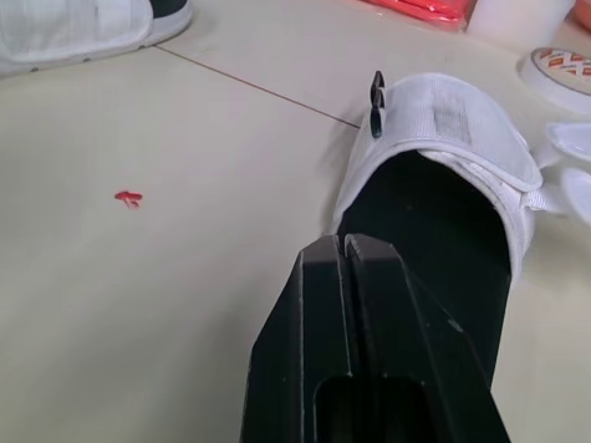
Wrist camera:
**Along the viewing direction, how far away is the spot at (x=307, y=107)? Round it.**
32 centimetres.

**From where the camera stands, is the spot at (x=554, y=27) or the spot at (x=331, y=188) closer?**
The spot at (x=331, y=188).

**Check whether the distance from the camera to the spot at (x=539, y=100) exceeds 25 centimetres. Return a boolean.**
True

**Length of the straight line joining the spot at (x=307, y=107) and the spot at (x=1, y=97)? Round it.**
18 centimetres.

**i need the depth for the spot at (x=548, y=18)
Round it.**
43 centimetres.

